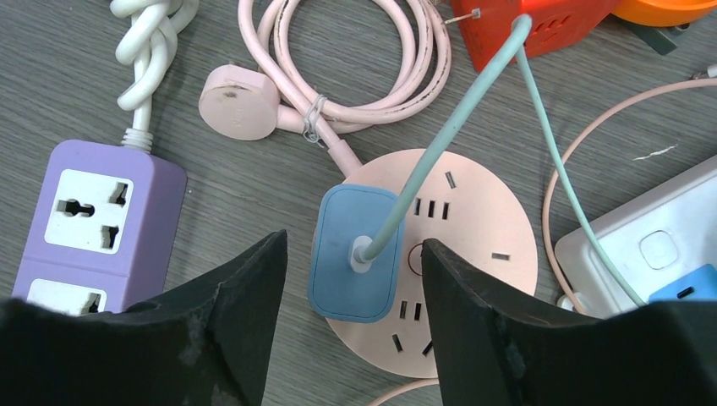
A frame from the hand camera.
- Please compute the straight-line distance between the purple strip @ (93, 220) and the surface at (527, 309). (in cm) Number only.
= 17.6
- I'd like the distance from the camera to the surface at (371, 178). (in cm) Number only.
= 16.6
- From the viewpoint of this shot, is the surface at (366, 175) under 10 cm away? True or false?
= false
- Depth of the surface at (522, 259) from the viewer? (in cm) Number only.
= 16.1
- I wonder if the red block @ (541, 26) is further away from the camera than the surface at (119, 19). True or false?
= false
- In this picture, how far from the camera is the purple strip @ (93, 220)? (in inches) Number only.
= 6.3
